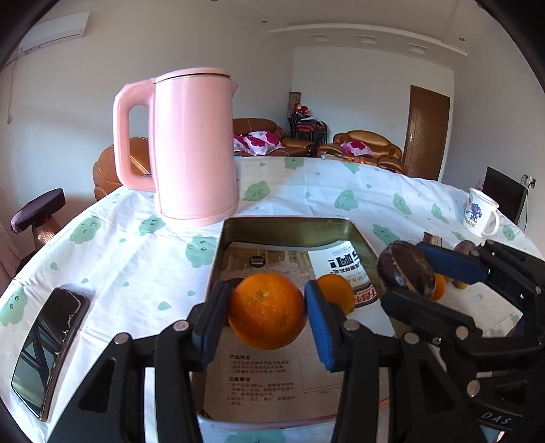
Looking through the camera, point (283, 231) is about 24.5 cm away.
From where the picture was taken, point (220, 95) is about 23.4 cm away.
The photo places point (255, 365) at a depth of 13.0 cm.
